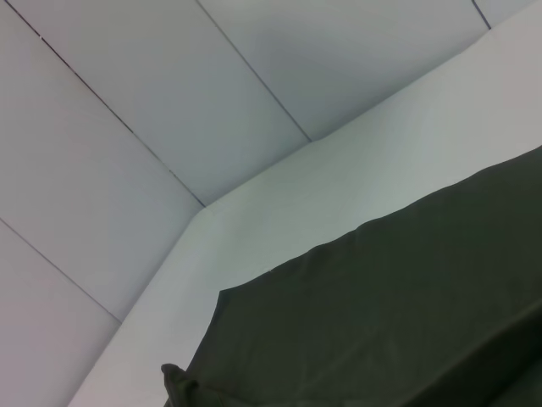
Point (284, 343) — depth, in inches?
22.2in
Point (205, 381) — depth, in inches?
24.7in
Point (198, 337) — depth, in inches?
29.3in
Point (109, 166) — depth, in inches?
46.3in
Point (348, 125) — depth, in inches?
39.6in
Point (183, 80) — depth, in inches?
43.3in
